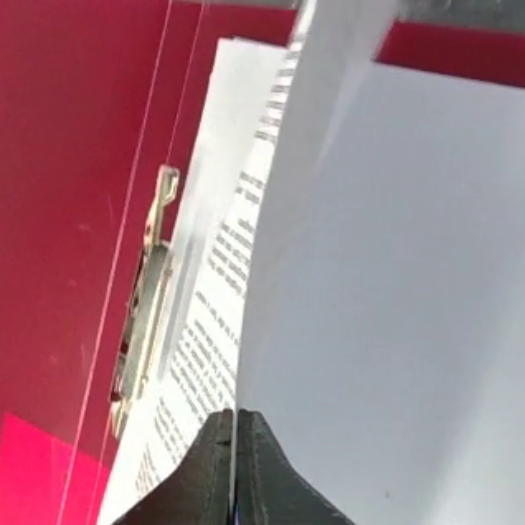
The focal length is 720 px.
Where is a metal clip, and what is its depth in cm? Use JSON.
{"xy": [156, 264], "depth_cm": 32.0}
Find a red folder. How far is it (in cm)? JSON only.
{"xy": [38, 91], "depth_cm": 37.1}
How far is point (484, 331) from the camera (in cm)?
24.6
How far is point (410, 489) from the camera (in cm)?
26.3
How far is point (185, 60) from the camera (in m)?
0.32
